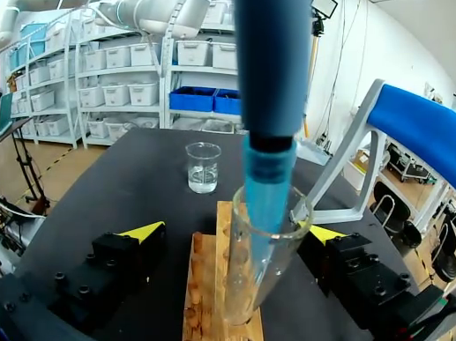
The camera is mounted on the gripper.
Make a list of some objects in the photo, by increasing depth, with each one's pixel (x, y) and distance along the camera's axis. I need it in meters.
1. clear glass beaker: [203, 157], 0.359 m
2. white storage bin: [216, 11], 1.248 m
3. white storage bin: [95, 60], 1.384 m
4. white storage bin: [224, 55], 1.401 m
5. white storage bin: [194, 53], 1.409 m
6. white storage bin: [118, 56], 1.416 m
7. white storage bin: [141, 55], 1.434 m
8. white storage bin: [93, 97], 1.526 m
9. white storage bin: [115, 95], 1.584 m
10. blue plastic bin: [185, 98], 1.588 m
11. blue plastic bin: [226, 101], 1.609 m
12. white storage bin: [140, 94], 1.620 m
13. white storage bin: [97, 128], 1.775 m

